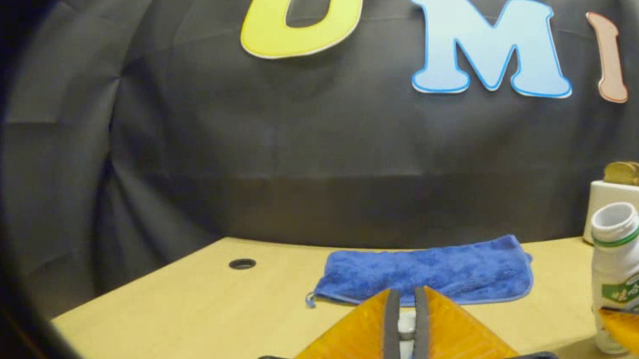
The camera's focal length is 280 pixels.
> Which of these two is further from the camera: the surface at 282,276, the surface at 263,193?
the surface at 263,193
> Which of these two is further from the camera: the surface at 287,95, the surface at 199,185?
the surface at 199,185
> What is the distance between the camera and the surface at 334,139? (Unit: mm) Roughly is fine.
607 millimetres
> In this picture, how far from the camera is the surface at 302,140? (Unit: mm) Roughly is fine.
625 millimetres
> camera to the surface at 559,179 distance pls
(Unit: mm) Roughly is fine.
474 millimetres
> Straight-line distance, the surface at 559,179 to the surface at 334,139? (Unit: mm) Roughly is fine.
551 millimetres
